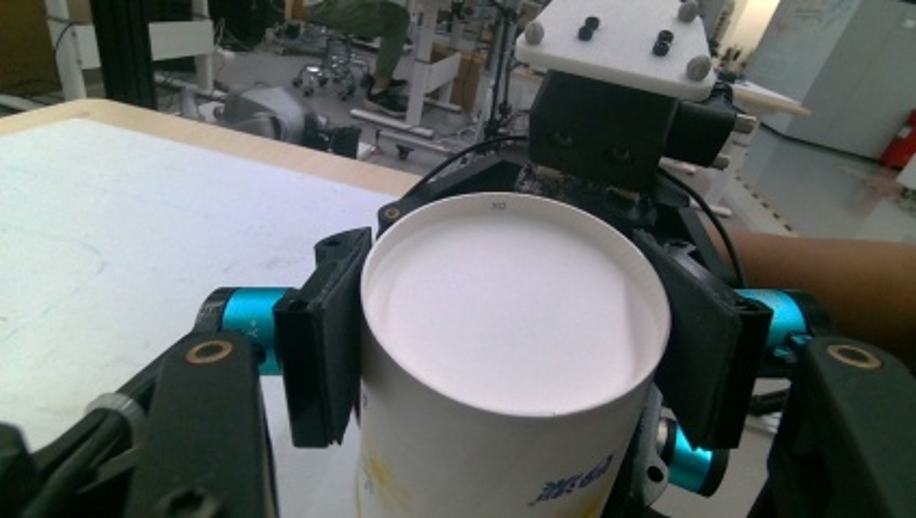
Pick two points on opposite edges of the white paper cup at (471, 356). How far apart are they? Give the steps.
Actual size ≈ 4.8 cm
Endpoints: (364, 356), (659, 356)
Apparent size = 659 - 364 = 295 px
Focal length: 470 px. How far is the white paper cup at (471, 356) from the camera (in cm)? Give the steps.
Distance = focal length · actual size / apparent size = 470 · 4.8 / 295 = 7.6 cm
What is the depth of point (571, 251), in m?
0.09
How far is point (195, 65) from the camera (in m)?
2.52
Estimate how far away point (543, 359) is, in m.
0.07
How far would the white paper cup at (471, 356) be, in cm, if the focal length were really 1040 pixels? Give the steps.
Distance = focal length · actual size / apparent size = 1040 · 4.8 / 295 = 16.9 cm
